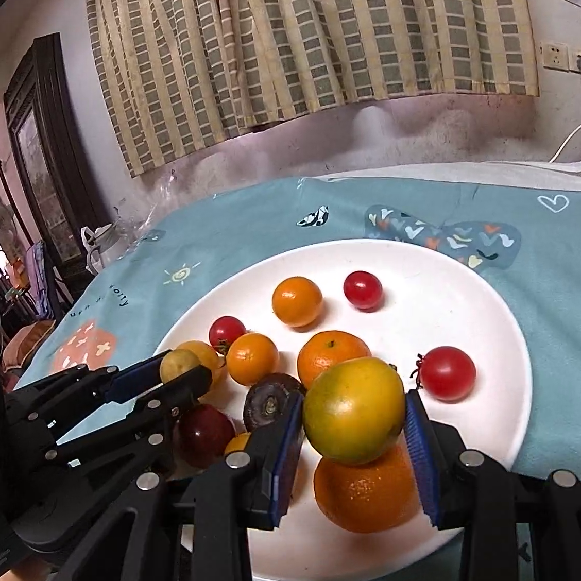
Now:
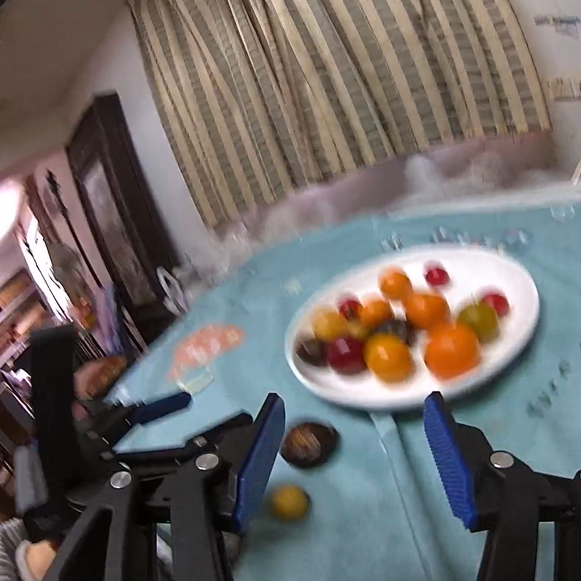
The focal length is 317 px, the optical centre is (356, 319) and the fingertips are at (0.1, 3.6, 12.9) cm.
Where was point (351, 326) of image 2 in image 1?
[221, 369]
